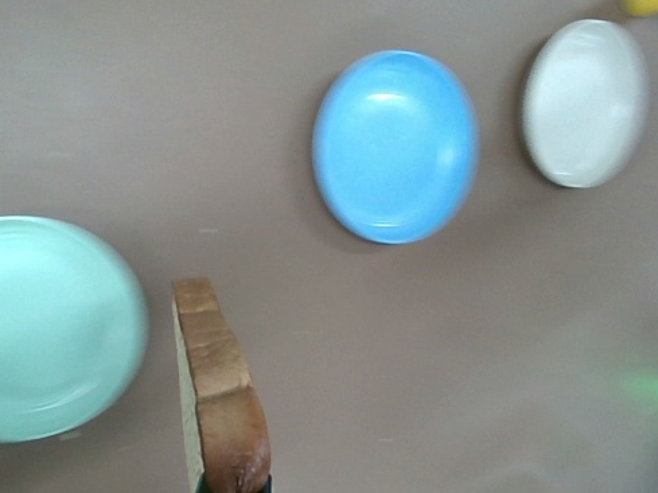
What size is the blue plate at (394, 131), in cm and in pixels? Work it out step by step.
Real span ≈ 19.7 cm
Opposite edges: (395, 51), (395, 243)
Span in the image = 243 − 51 = 192 px
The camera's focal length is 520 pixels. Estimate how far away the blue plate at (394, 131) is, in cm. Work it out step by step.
Distance from the camera = focal length × real span ÷ span in the image = 520 × 19.7 ÷ 192 = 53.4 cm
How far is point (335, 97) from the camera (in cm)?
52.0
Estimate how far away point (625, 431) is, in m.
0.852
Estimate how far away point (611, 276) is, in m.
0.758
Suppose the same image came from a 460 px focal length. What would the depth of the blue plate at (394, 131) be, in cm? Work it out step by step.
Distance from the camera = focal length × real span ÷ span in the image = 460 × 19.7 ÷ 192 = 47.2 cm
